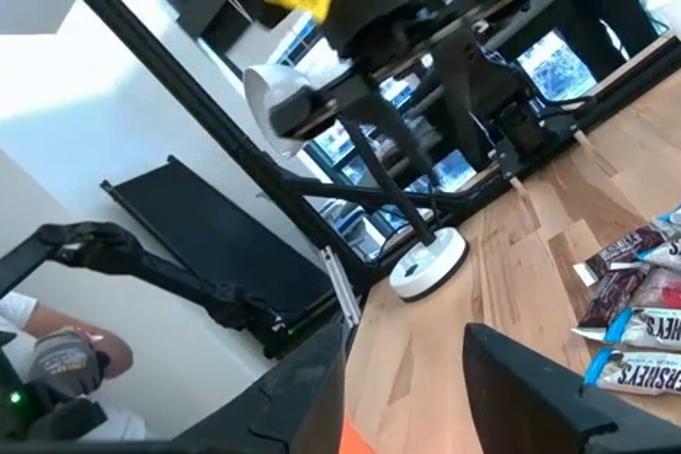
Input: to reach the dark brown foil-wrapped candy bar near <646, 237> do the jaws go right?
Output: Yes.
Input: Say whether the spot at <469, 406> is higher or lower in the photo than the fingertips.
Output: Lower.
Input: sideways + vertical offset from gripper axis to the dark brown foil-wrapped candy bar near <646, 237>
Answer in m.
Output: Right 0.213 m, down 0.057 m.
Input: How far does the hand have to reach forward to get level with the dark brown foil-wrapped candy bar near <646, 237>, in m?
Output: About 0.266 m.
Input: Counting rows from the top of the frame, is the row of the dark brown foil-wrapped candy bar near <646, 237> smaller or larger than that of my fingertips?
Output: Smaller.
